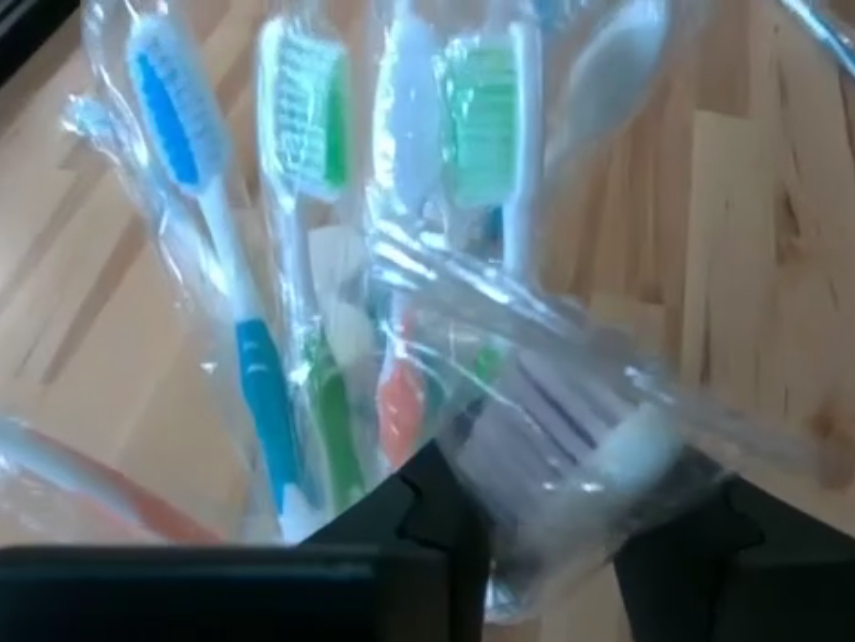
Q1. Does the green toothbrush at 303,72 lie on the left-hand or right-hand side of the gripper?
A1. left

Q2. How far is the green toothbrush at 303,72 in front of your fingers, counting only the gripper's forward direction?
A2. 0.017 m

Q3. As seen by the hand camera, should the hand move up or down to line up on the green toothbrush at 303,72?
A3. up

